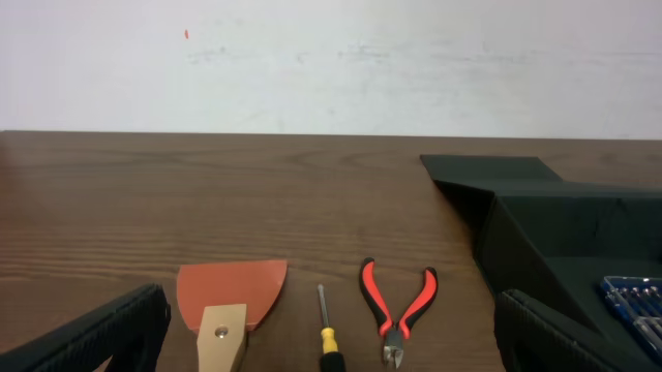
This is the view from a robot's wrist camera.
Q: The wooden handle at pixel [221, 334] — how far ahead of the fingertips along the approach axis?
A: 4.3 in
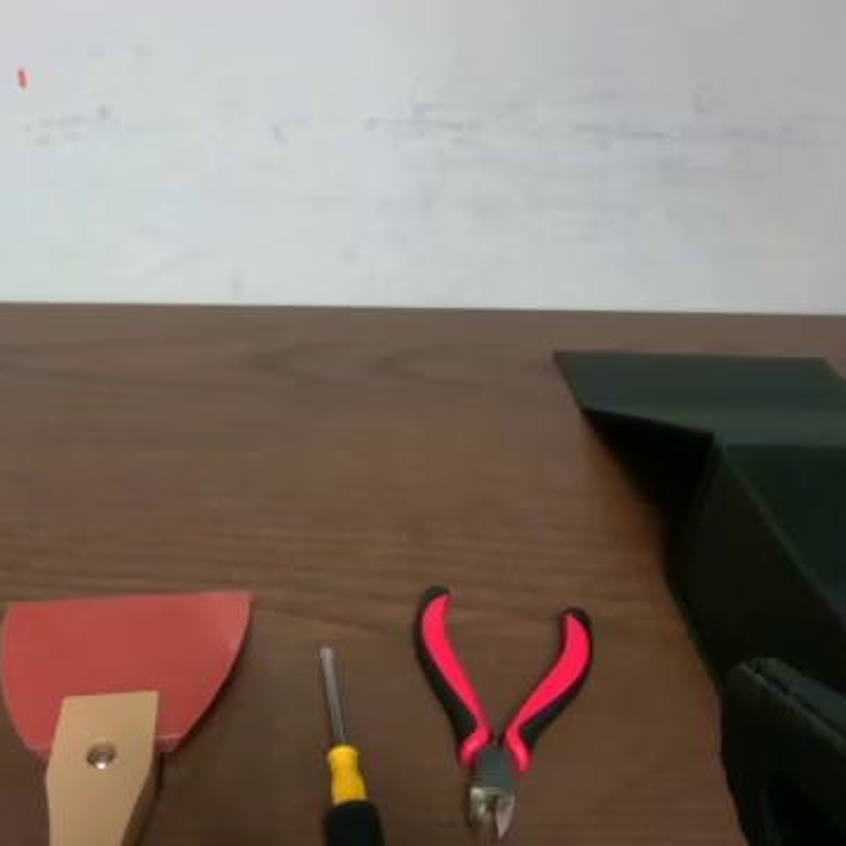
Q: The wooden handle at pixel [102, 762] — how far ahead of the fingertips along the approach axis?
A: 4.3 in
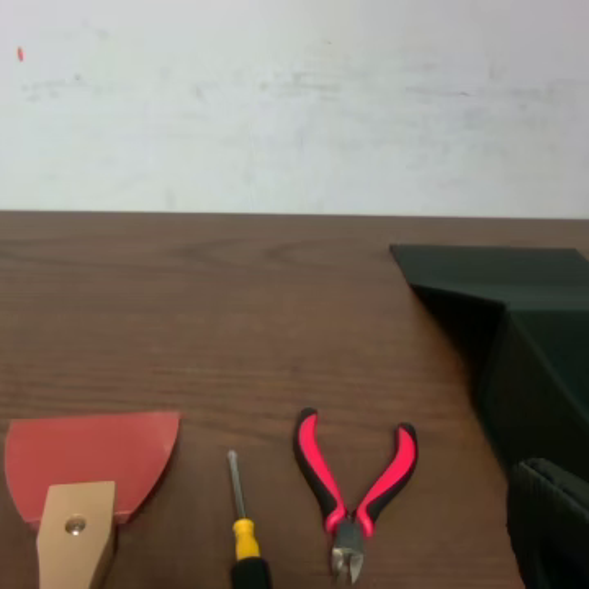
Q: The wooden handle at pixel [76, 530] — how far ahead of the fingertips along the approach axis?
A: 4.3 in
